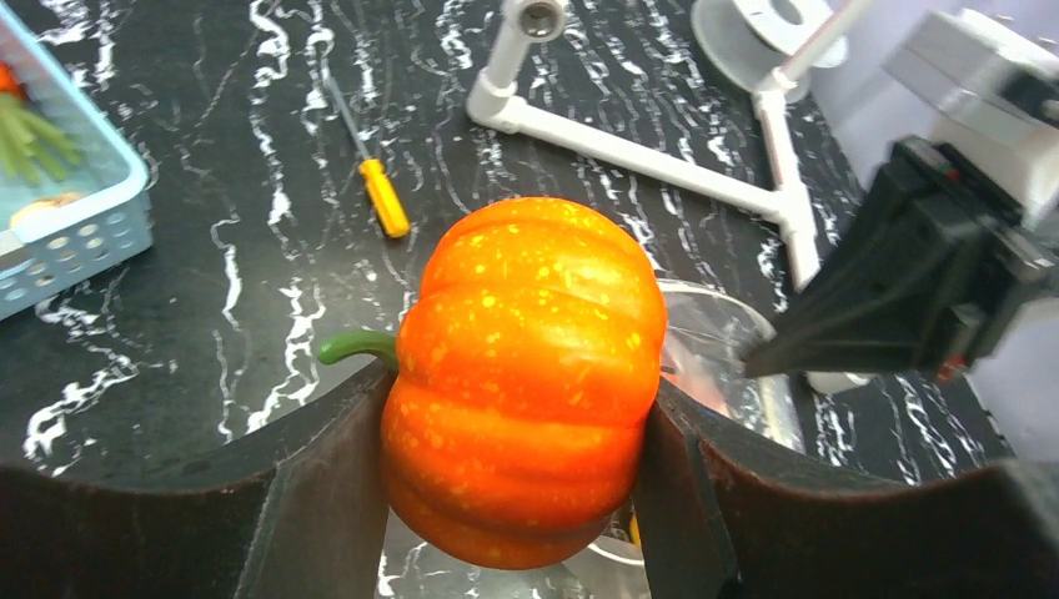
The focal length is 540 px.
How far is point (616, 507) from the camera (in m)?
0.106
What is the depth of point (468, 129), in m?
0.495
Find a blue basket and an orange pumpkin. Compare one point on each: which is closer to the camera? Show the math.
Blue basket: pixel (68, 243), depth ≈ 28.9 cm
Orange pumpkin: pixel (531, 336), depth ≈ 9.4 cm
Compare the depths: 9.4 < 28.9
Answer: orange pumpkin
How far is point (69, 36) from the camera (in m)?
0.388
